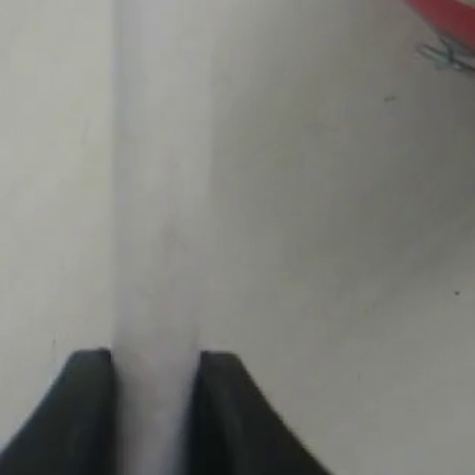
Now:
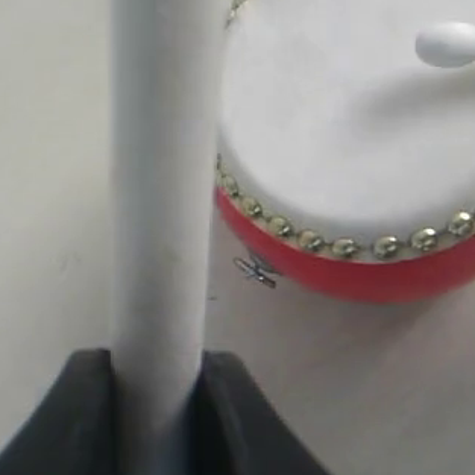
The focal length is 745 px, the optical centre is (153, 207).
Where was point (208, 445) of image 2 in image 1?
on the gripper
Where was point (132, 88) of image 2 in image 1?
moved
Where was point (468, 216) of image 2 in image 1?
out of view
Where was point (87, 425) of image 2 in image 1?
on the gripper
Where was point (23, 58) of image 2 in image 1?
out of view
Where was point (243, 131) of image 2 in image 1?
out of view
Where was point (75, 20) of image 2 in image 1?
out of view
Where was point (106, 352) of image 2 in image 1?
on the gripper
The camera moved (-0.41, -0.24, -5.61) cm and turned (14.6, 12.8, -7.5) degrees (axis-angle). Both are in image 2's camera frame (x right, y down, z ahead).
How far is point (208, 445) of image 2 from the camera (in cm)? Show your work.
In image 1: it moves with the camera, so can't triangulate
Depth: about 9.8 cm
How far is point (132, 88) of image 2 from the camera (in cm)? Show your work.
In image 1: it moved, so can't triangulate
Depth: about 9.1 cm
